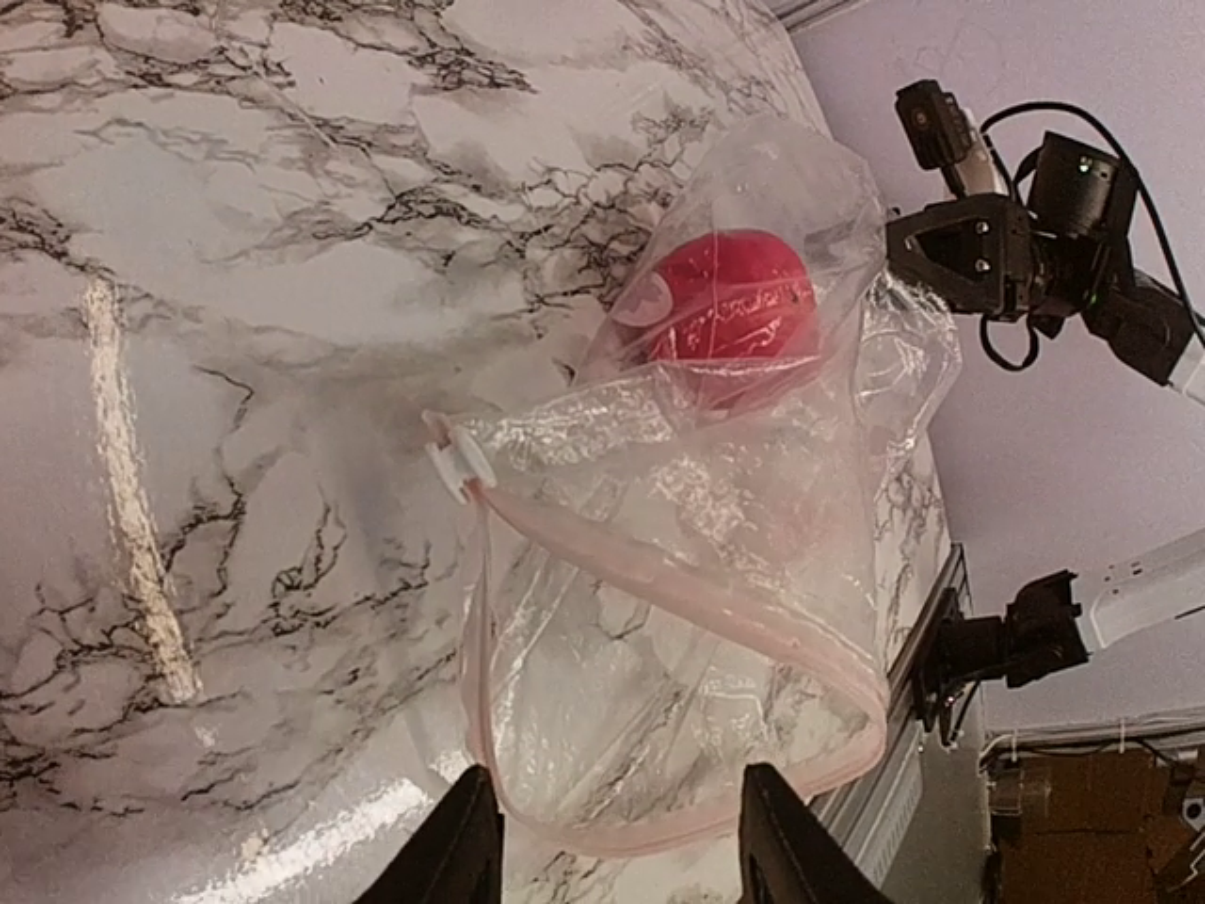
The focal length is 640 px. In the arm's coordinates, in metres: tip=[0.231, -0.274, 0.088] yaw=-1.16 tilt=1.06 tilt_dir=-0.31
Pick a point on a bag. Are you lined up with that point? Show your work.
Bag: pixel (697, 716)
Going straight down, the gripper lands at: (373, 735)
Error right in the image ≈ 0.144 m
Error up in the image ≈ -0.006 m (measured parallel to the ground, though from here the point appears above the landing spot)
Image right, in the arm's axes = (cos(yaw), sin(yaw)) = (cos(-1.16), sin(-1.16)) = (0.399, -0.917)
Image up, in the arm's axes = (-sin(yaw), cos(yaw)) = (0.917, 0.399)
Move = error right × image right + error up × image up = 0.144 × (0.399, -0.917) + (-0.006) × (0.917, 0.399) = (0.052, -0.134) m
Goal = tip + move = (0.231, -0.274) + (0.052, -0.134) = (0.283, -0.408) m
Length of the move = √(0.052² + (-0.134)²) = 0.144 m
Lined up (within 0.02 m)? 0.144 ≥ 0.02, so no
